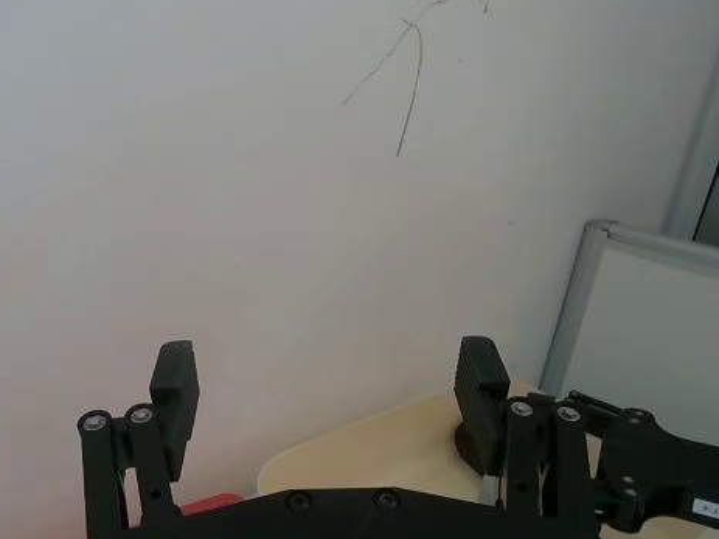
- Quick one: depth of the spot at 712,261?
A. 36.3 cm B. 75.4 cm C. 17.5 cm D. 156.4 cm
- B.
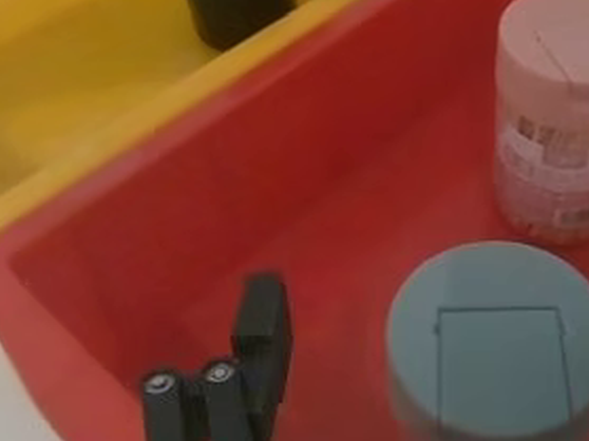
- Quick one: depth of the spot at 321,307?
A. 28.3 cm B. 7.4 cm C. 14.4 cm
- A.
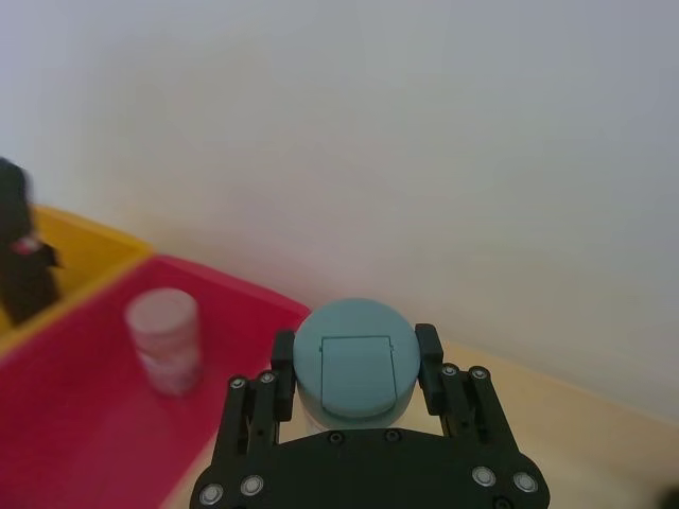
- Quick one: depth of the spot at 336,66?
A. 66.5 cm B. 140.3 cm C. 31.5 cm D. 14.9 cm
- C.
